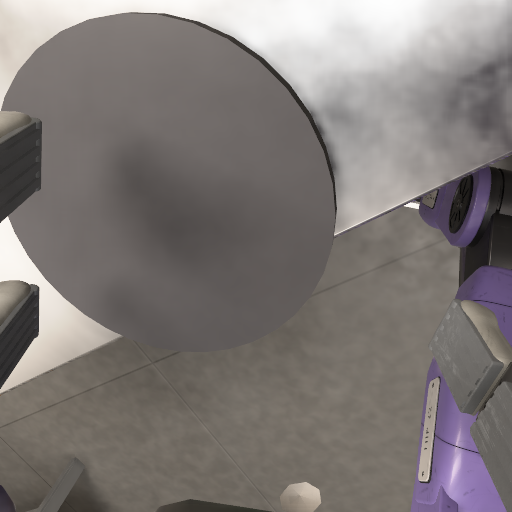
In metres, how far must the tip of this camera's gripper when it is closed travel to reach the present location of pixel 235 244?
0.019

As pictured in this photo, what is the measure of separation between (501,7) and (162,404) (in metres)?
1.516

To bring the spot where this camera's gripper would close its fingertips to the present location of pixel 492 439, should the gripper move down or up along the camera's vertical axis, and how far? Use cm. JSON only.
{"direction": "down", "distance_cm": 3.8}

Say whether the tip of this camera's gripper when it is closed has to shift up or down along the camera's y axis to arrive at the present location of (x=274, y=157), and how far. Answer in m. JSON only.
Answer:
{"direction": "up", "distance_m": 0.038}

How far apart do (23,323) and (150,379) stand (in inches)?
54.46

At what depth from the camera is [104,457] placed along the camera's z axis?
1.700 metres

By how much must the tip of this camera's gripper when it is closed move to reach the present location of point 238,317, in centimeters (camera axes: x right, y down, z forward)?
(-0.4, 1.5, 2.8)

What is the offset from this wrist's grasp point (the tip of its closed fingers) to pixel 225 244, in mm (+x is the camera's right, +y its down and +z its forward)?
(-8, -12, 14)

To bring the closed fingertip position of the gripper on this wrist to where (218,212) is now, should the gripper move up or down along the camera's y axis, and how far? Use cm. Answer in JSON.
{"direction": "up", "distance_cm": 2.3}

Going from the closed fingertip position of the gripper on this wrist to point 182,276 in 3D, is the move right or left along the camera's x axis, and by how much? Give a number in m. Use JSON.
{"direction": "left", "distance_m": 0.025}

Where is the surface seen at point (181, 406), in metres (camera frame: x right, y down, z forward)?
(-0.227, 0.458, 1.490)

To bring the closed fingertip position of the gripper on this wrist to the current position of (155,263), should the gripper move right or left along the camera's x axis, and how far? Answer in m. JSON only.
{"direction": "left", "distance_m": 0.034}

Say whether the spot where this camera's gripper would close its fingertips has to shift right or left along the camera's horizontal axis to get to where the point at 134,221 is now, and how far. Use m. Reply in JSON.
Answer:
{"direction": "left", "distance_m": 0.040}

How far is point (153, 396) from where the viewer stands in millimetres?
1497

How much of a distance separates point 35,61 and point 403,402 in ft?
4.284

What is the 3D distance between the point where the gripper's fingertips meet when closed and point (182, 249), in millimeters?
32

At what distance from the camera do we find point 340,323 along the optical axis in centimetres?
121.7

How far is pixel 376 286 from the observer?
1.146 m

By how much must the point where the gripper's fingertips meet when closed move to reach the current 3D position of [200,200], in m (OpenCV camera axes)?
(-0.016, -0.027, 0.008)

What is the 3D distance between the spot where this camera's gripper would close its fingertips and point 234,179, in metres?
0.033
